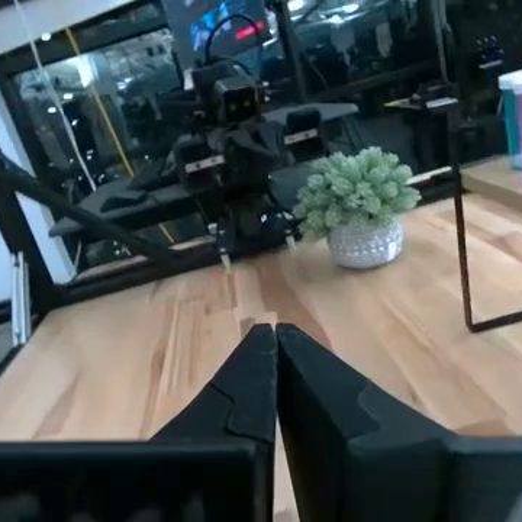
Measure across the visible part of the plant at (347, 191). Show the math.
Physical size ≈ 12.6 cm
Opposite edges: (300, 200), (407, 181)
Size in the image = sqrt((407 - 300)^2 + (200 - 181)^2) = 109 px
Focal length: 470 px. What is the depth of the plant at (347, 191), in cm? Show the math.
Depth = focal length * physical size / size in the image = 470 * 12.6 / 109 = 54.3 cm
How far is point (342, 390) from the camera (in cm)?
7.1
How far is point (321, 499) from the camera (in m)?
0.071
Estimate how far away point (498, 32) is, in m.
2.087
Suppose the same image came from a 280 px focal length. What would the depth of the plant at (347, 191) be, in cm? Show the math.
Depth = focal length * physical size / size in the image = 280 * 12.6 / 109 = 32.4 cm
